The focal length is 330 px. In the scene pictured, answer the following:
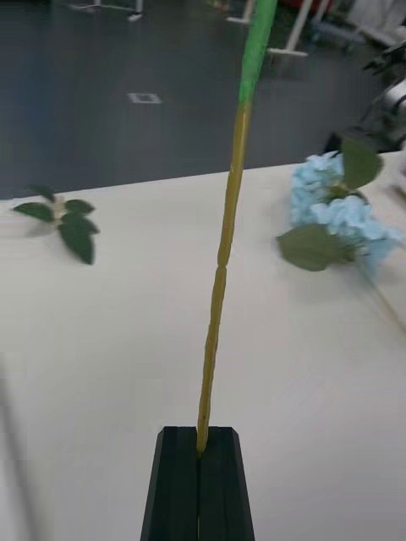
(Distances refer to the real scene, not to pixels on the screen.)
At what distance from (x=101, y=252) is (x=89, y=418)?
0.731ft

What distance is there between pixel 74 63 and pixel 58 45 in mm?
350

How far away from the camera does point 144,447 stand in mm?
321

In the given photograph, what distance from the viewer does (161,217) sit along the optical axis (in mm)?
540

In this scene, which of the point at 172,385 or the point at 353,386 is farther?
the point at 353,386

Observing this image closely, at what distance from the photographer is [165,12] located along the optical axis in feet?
13.24

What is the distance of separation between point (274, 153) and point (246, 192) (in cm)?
193.3

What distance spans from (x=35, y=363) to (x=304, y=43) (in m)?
5.55

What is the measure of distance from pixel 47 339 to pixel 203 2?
19.459 feet

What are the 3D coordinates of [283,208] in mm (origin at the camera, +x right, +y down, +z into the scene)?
(158, -120, 635)

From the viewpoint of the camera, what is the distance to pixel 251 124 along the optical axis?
2.61 metres

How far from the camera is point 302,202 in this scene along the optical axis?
1.930 feet

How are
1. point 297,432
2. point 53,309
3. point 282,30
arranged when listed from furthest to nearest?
point 282,30 → point 53,309 → point 297,432

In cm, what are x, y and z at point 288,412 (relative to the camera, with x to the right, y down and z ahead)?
(10.0, 16.2, 37.8)

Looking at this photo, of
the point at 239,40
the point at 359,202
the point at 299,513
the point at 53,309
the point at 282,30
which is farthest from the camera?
the point at 282,30

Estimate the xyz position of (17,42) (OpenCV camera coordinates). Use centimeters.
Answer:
(-145.0, -180.5, 259.0)

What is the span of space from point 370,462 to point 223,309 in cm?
23.9

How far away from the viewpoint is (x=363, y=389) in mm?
419

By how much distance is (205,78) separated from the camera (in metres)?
2.99

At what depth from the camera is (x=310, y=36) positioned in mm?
4757

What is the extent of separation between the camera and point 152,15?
12.608 ft

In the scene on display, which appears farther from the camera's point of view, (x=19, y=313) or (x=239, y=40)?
(x=239, y=40)

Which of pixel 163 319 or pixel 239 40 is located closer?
pixel 163 319
